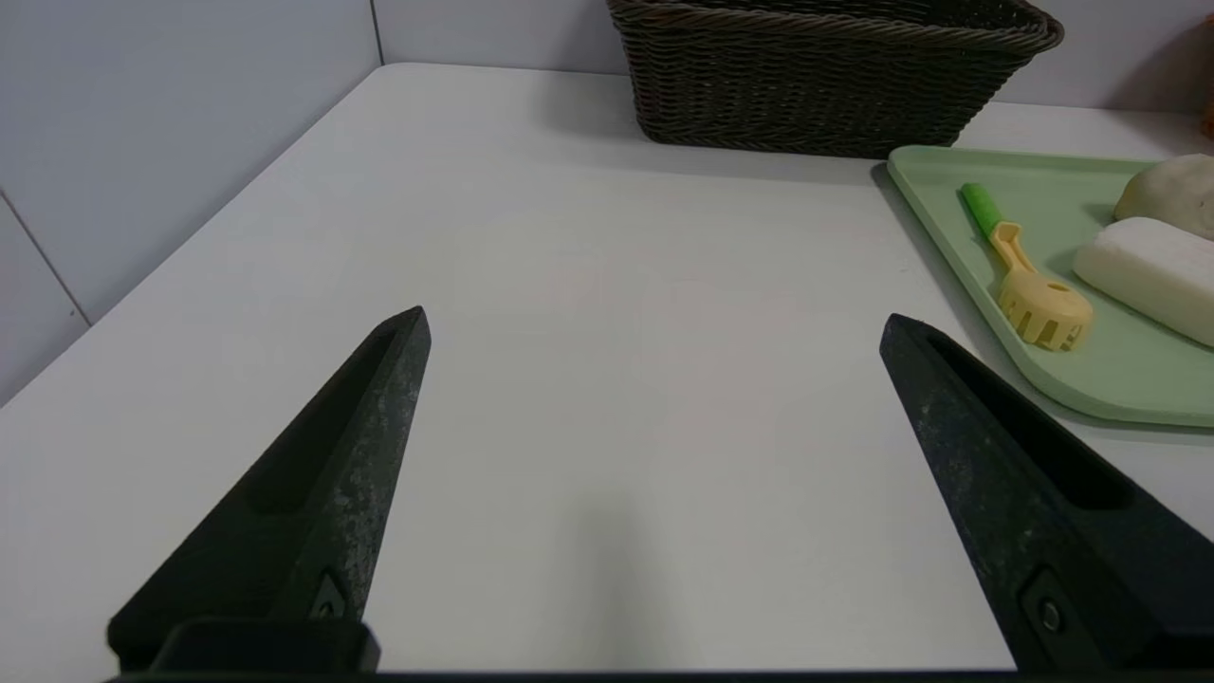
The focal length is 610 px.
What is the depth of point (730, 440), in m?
0.240
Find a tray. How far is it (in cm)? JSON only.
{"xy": [1135, 378], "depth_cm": 27.4}
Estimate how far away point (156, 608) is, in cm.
6.1
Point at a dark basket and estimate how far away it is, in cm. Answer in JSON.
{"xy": [811, 77], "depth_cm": 40.2}
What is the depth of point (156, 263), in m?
0.319
